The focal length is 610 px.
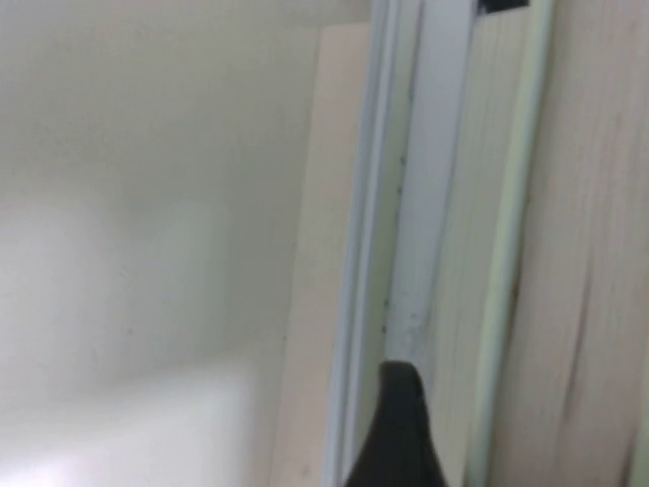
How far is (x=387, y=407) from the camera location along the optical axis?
0.304 feet

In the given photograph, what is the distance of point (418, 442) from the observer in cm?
8.3

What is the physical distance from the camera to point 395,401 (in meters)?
0.09
